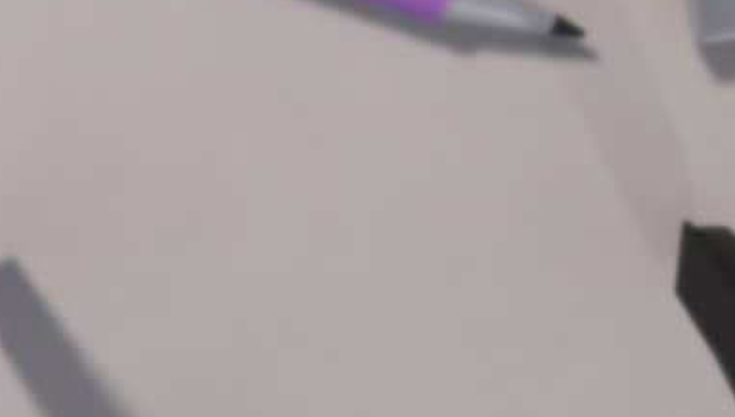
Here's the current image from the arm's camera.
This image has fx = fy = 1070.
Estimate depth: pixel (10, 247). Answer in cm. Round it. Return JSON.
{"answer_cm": 11}
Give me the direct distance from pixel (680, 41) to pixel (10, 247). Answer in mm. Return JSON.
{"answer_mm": 73}
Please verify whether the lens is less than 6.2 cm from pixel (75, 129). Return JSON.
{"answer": false}
